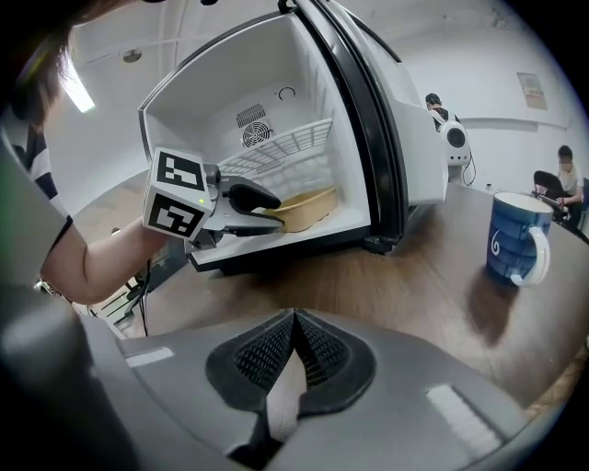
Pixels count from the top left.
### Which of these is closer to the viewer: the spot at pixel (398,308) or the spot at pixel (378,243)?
The spot at pixel (398,308).

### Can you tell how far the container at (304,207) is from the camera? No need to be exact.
23 cm.

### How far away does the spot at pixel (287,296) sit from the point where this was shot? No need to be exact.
19 cm.

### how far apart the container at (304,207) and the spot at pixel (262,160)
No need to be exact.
20 cm.

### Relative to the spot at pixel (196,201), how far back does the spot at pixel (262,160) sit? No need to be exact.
21 cm.

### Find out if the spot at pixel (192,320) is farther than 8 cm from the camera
Yes.

